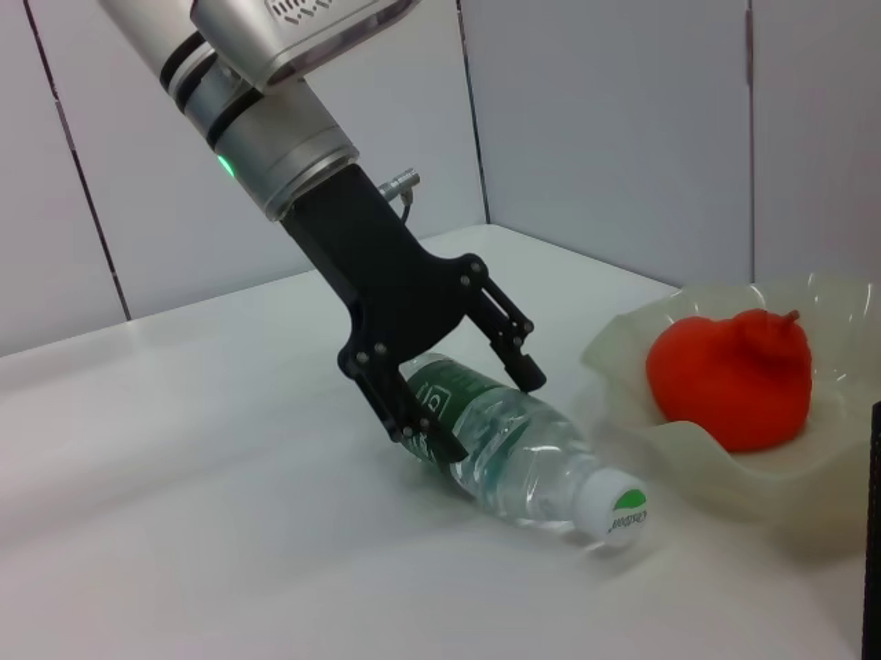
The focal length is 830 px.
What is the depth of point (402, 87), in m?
0.872
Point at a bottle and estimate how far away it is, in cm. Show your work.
Position in the image: (530, 466)
Endpoints: (490, 511), (544, 403)
Span in the image = sqrt((544 - 490)**2 + (511 - 403)**2) = 121 px
Actual span ~ 6.1 cm
Distance = focal length * actual span / span in the image = 830 * 6.1 / 121 = 41.8 cm
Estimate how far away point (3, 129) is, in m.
0.740
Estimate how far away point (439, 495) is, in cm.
46.0
